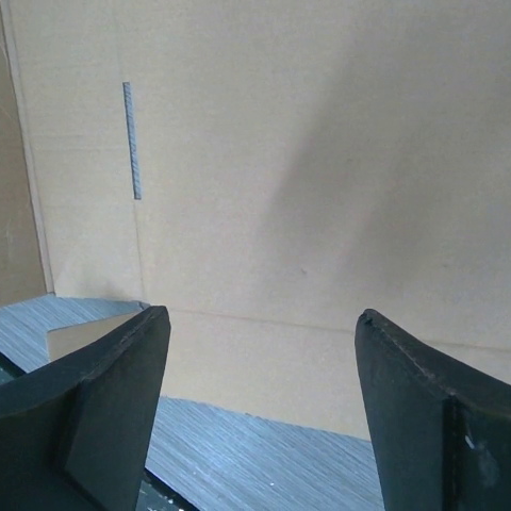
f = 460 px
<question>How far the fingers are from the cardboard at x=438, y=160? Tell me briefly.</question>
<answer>I'd put it at 10.5 cm.</answer>
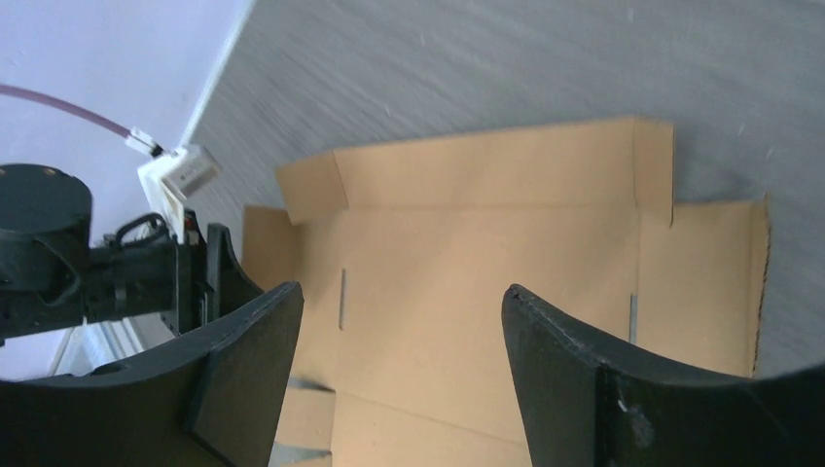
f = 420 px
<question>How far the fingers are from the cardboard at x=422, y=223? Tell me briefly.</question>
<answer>I'd put it at 22.8 cm.</answer>
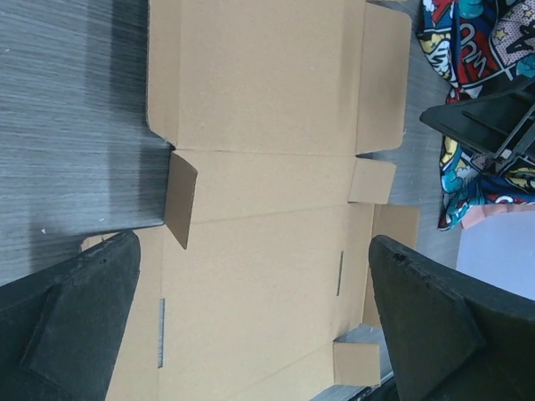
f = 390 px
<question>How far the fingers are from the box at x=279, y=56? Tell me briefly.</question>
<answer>I'd put it at 25.5 cm.</answer>
